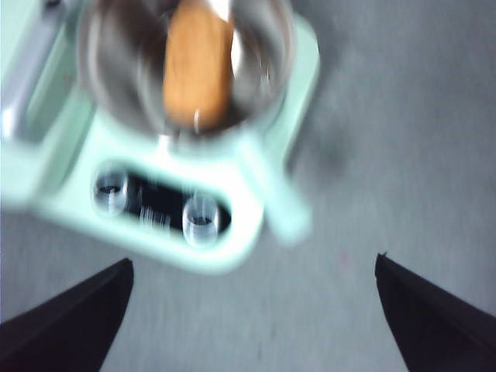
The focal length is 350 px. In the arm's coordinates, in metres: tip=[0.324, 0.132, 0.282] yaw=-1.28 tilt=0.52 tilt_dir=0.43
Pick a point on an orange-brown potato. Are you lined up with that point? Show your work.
Orange-brown potato: at (198, 63)
Where the gripper would land: (272, 246)
Error right in the image ≈ -0.050 m
Error up in the image ≈ 0.133 m
Image right, in the arm's axes = (cos(yaw), sin(yaw)) = (cos(-1.28), sin(-1.28)) = (0.287, -0.958)
Image up, in the arm's axes = (-sin(yaw), cos(yaw)) = (0.958, 0.287)
Move = error right × image right + error up × image up = -0.050 × (0.287, -0.958) + 0.133 × (0.958, 0.287) = (0.113, 0.086) m
New position = tip + move = (0.324, 0.132) + (0.113, 0.086) = (0.437, 0.218) m
Length of the move = √(0.113² + 0.086²) = 0.142 m
Lined up (within 0.02 m)? 0.142 ≥ 0.02, so no
